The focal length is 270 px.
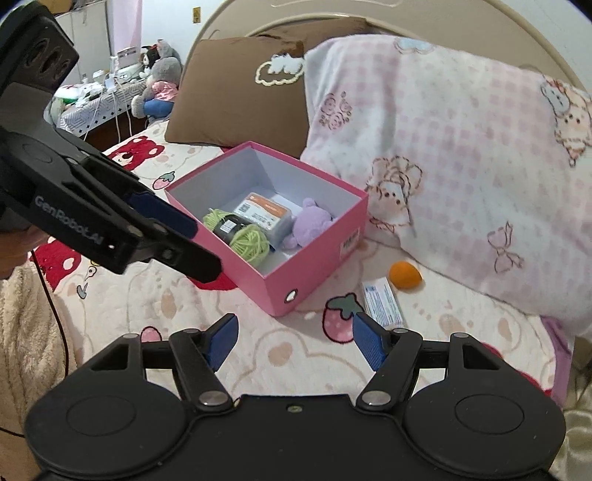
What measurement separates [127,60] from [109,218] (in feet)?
5.945

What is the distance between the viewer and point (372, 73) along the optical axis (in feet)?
1.249

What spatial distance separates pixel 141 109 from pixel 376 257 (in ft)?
4.254

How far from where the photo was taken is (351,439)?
1.72 inches

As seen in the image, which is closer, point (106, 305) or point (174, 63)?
point (106, 305)

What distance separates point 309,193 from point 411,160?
18.9cm

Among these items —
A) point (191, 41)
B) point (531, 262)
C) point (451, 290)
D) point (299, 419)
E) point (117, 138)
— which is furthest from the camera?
point (117, 138)

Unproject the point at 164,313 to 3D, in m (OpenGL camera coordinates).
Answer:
(-0.202, -0.088, -0.391)

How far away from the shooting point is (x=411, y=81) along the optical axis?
1.168 feet

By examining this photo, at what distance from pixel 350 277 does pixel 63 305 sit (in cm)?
54.5

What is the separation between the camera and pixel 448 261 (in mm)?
391

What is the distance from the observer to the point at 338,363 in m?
0.334

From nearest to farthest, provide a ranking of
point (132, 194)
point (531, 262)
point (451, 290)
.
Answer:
point (132, 194) → point (531, 262) → point (451, 290)

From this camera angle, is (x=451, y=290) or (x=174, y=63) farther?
(x=174, y=63)

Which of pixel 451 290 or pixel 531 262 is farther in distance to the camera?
pixel 451 290

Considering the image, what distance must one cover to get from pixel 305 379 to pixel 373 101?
438 mm

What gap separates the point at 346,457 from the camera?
0.128 feet

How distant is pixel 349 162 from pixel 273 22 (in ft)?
1.747

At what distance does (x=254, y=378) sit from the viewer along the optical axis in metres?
0.322

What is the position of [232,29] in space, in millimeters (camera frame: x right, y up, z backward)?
(-206, 756, -671)

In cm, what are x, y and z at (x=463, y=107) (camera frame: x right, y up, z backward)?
(25.8, 22.8, -31.9)

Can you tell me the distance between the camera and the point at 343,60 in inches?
15.67

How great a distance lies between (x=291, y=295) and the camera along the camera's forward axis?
1.208 ft
